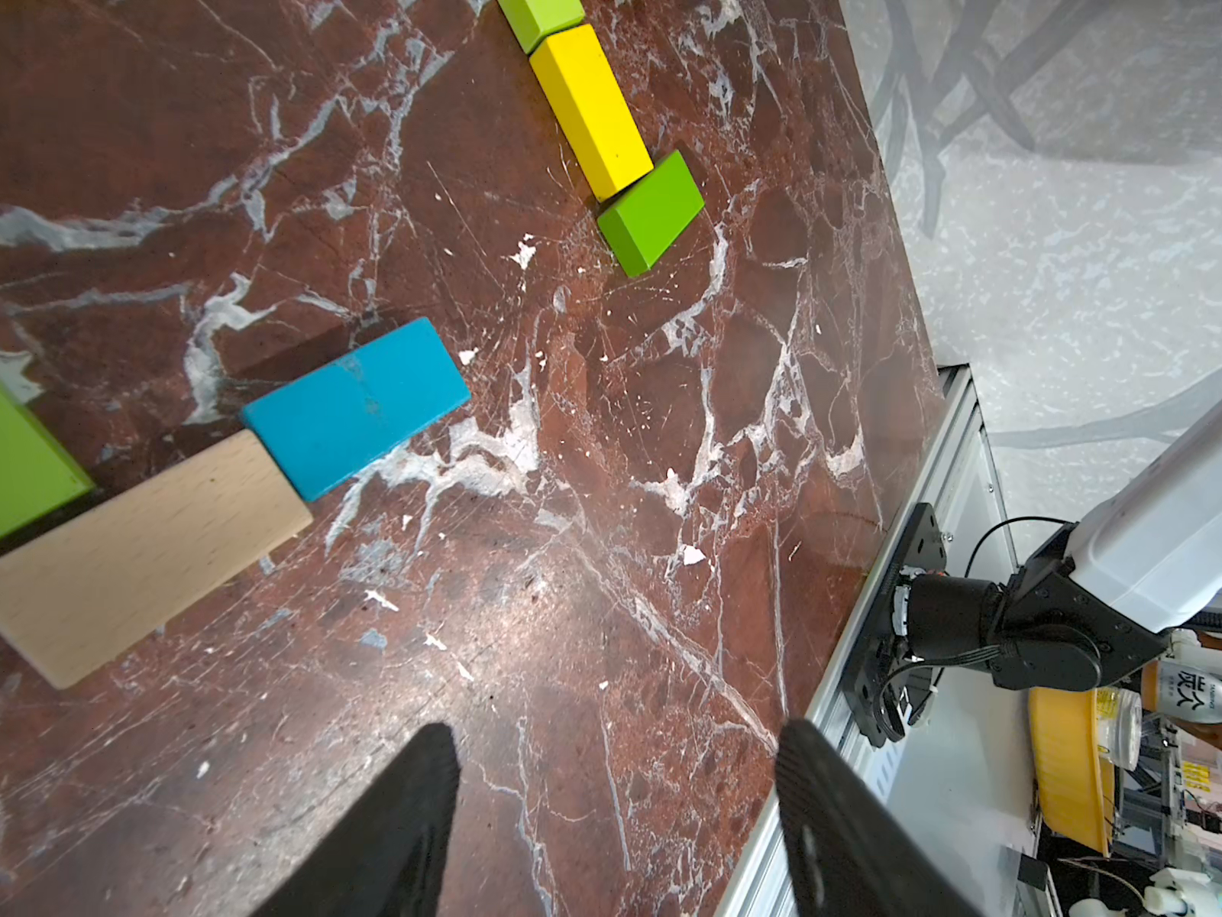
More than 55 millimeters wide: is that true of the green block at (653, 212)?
no

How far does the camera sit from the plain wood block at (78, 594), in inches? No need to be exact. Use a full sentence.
Seen from the camera, the plain wood block at (78, 594) lies at a depth of 5 inches.

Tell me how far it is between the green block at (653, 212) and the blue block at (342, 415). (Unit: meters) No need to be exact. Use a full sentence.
A straight line from the green block at (653, 212) to the blue block at (342, 415) would be 0.17 meters long.

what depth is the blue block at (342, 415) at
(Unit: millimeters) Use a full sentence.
From the lens, the blue block at (342, 415) is about 152 millimeters away.

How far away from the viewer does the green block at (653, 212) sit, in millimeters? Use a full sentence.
From the viewpoint of this photo, the green block at (653, 212) is 244 millimeters away.

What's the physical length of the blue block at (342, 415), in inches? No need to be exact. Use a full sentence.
The estimated length of the blue block at (342, 415) is 2 inches.

